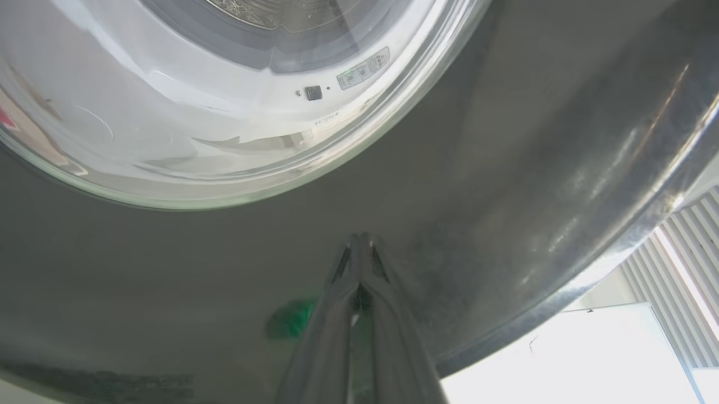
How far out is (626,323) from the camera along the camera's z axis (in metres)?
1.182
